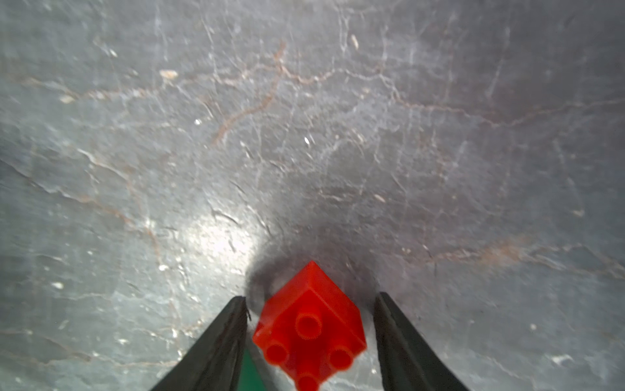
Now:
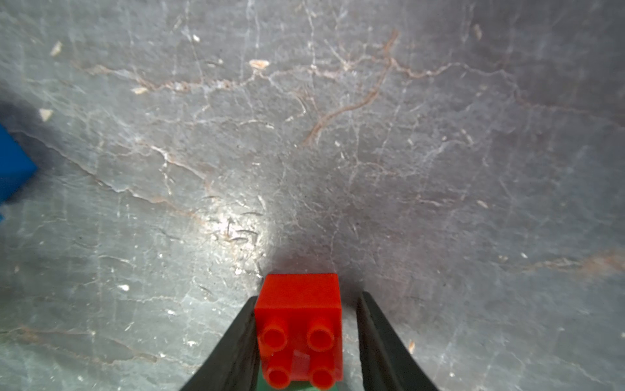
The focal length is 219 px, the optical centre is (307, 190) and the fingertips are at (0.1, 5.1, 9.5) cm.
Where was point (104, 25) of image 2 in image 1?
[34, 43]
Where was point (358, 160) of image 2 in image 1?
[262, 159]
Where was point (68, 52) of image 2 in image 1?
[4, 67]
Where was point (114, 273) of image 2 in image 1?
[48, 271]
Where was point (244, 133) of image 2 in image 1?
[160, 136]
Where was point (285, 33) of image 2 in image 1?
[189, 47]
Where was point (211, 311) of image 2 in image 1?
[139, 308]
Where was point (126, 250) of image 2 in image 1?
[58, 248]
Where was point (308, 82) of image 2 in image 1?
[211, 89]
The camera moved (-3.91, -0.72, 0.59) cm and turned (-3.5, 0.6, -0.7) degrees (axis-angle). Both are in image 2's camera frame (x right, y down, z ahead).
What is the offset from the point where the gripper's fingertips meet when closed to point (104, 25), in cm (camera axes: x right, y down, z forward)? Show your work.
Same point in image 1: (34, 43)
Lens distortion: small
Corrected for the turn = (34, 43) rotated by (3.5, -0.6, 0.7) degrees = (17, 17)
Disparity in x = 17 − 104 = -87 px
Pixels from centre = 17 − 307 = -290 px
Depth = (focal length × move right − pixels from centre × move ahead) / disparity = (219 × (-3.91) − (-290) × 0.59) / (-87) = (-856.29 − (-171.1)) / (-87) = -685.19 / (-87) = 7.9 cm
Right of the camera ≈ -7.3 cm
Down from the camera ≈ -5.5 cm
Offset = (right, down, depth) − fingertips = (-7.3, -5.5, 7.9) − (0.1, 5.1, 9.5) = (-7.4, -10.6, -1.6) cm
Between the fingers? no
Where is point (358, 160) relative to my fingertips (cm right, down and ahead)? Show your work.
Same point in image 1: (262, 159)
Lens distortion: small
Corrected for the turn = (262, 159) rotated by (3.5, -0.6, 0.7) degrees = (260, 145)
Disparity in x = 260 − 358 = -98 px
Pixels from centre = 260 − 307 = -47 px
Depth = (focal length × move right − pixels from centre × move ahead) / disparity = (219 × (-3.91) − (-47) × 0.59) / (-98) = (-856.29 − (-27.73)) / (-98) = -828.56 / (-98) = 8.5 cm
Right of the camera = (x − centre x) × depth / focal length = (358 − 307) × 8.5 / 219 = 2.0 cm
Down from the camera = (y − centre y) × depth / focal length = (160 − 190) × 8.5 / 219 = -1.2 cm
Offset = (right, down, depth) − fingertips = (2.0, -1.2, 8.5) − (0.1, 5.1, 9.5) = (1.9, -6.3, -1.0) cm
Between the fingers? no
